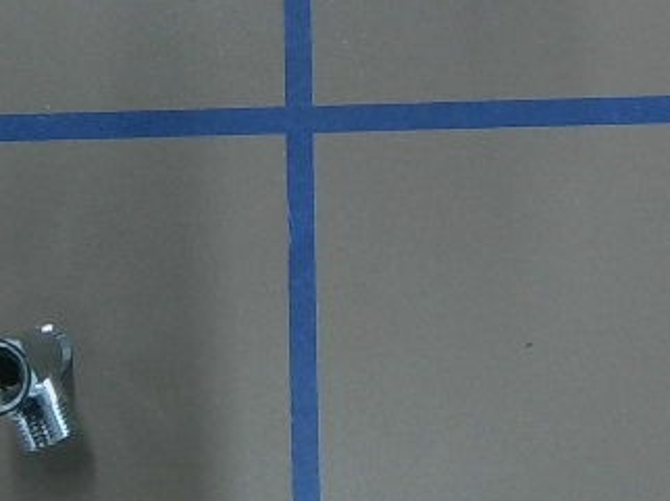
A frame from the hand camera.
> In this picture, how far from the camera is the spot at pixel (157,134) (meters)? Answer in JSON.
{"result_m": 0.350}
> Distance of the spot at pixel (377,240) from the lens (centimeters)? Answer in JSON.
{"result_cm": 35.3}
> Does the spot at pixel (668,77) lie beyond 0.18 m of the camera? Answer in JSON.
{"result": true}
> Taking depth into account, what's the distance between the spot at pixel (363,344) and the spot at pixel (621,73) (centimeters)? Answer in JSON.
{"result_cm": 13.6}
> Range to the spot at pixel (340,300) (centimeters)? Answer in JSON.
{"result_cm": 35.4}
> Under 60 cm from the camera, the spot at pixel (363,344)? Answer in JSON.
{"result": true}
